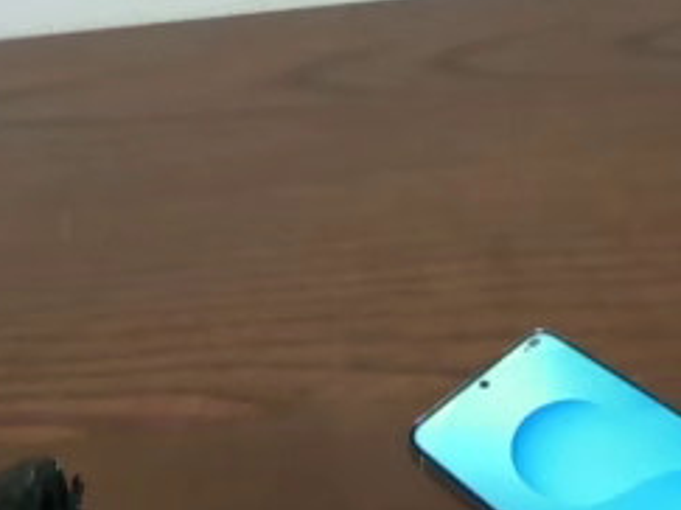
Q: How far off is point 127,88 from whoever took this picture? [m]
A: 0.545 m
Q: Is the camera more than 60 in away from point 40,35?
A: nope
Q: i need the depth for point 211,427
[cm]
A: 33.0 cm
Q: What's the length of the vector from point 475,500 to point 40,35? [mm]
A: 465 mm
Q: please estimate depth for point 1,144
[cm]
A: 50.9 cm
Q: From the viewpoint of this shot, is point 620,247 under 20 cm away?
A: nope
